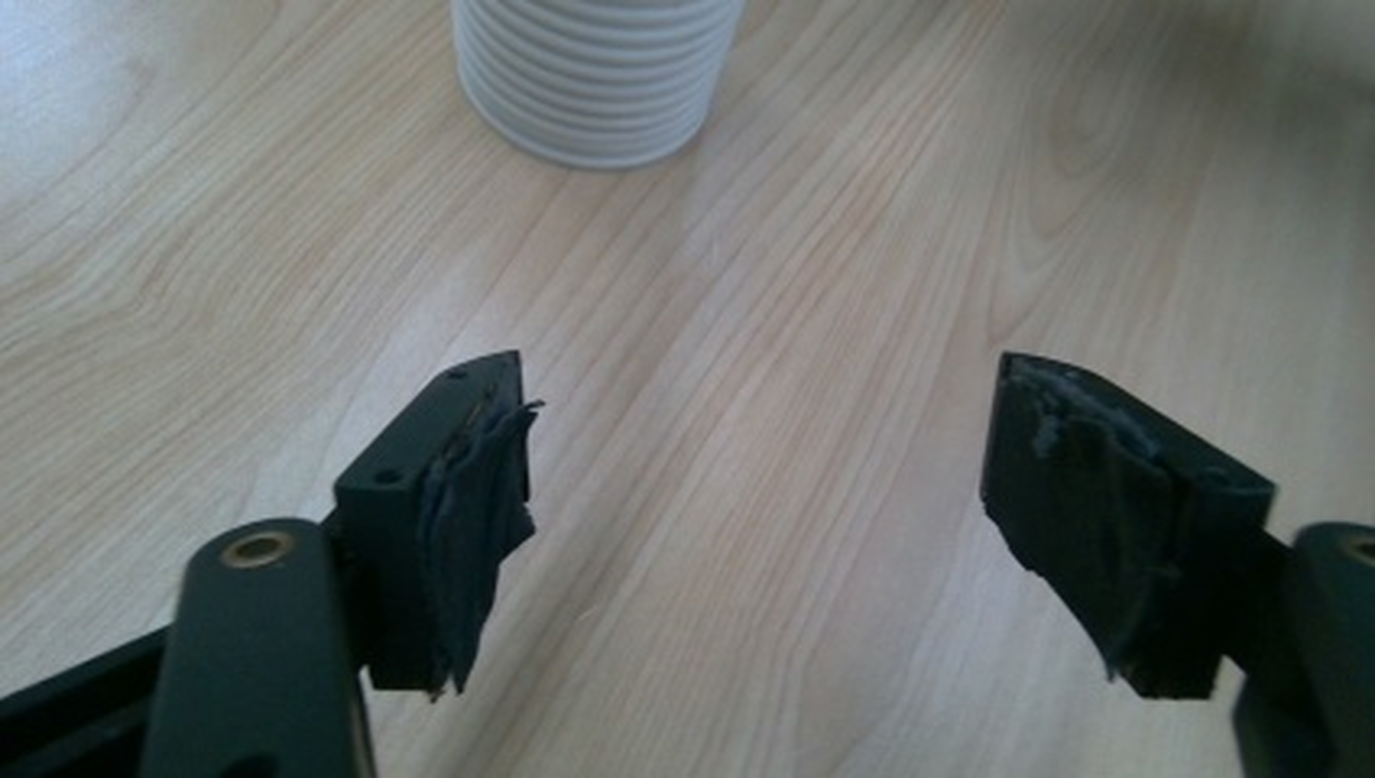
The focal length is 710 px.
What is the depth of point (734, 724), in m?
0.15
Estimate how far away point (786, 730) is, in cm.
14.7
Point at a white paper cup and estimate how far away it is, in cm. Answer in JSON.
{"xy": [588, 72], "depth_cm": 16.1}
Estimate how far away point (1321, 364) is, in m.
0.22
